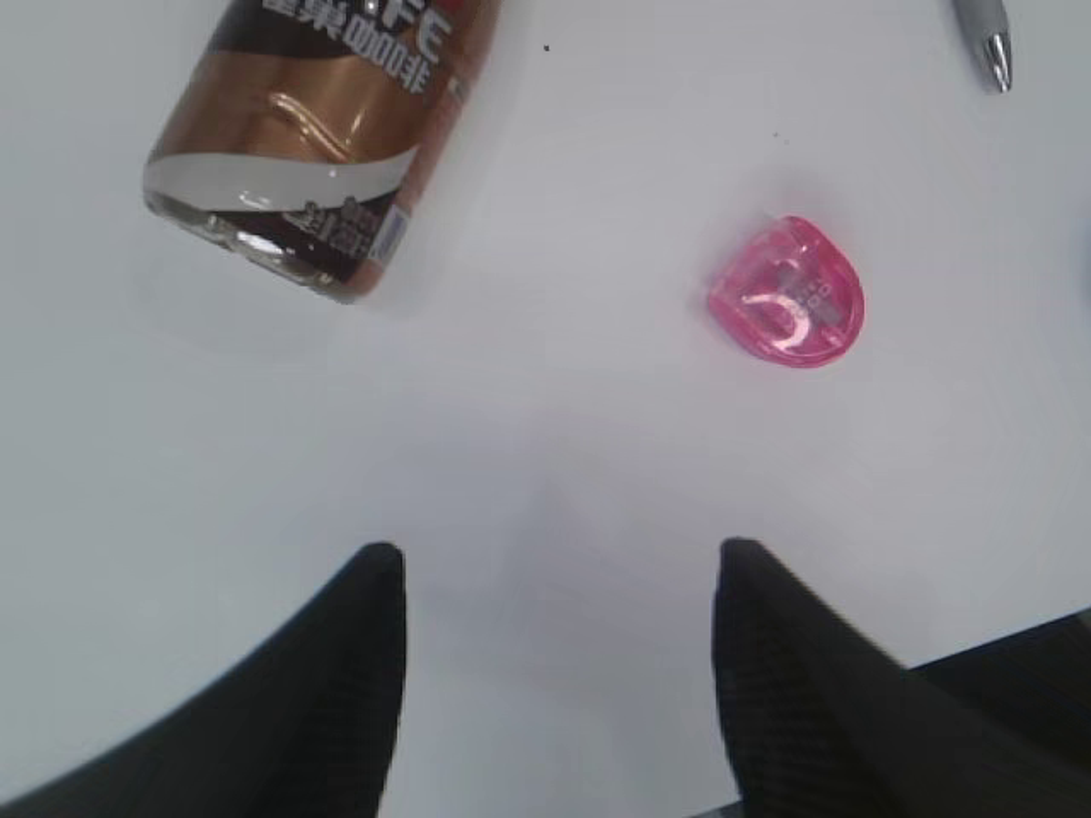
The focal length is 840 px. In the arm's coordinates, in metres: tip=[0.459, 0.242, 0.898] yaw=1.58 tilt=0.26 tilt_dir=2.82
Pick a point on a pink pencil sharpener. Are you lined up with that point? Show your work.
Pink pencil sharpener: at (788, 293)
Spot straight below the gripper: (518, 433)
Error right in the image ≈ 0.076 m
Error up in the image ≈ 0.043 m
Image right, in the arm's axes = (cos(yaw), sin(yaw)) = (cos(1.58), sin(1.58)) = (-0.009, 1.000)
Image up, in the arm's axes = (-sin(yaw), cos(yaw)) = (-1.000, -0.009)
Move = error right * image right + error up * image up = 0.076 * (-0.009, 1.000) + 0.043 * (-1.000, -0.009) = (-0.044, 0.076) m
Goal = tip + move = (0.459, 0.242) + (-0.044, 0.076) = (0.415, 0.318) m
Distance to move = sqrt((-0.044)^2 + 0.076^2) = 0.088 m
Lined up (within 0.02 m)? 0.088 >= 0.02, so no
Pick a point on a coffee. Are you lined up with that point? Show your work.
Coffee: at (323, 135)
Spot straight below the gripper: (518, 433)
Error right in the image ≈ -0.045 m
Error up in the image ≈ 0.076 m
Image right, in the arm's axes = (cos(yaw), sin(yaw)) = (cos(1.58), sin(1.58)) = (-0.009, 1.000)
Image up, in the arm's axes = (-sin(yaw), cos(yaw)) = (-1.000, -0.009)
Move = error right * image right + error up * image up = -0.045 * (-0.009, 1.000) + 0.076 * (-1.000, -0.009) = (-0.076, -0.046) m
Goal = tip + move = (0.459, 0.242) + (-0.076, -0.046) = (0.383, 0.196) m
Distance to move = sqrt((-0.076)^2 + (-0.046)^2) = 0.089 m
Lined up (within 0.02 m)? 0.089 >= 0.02, so no
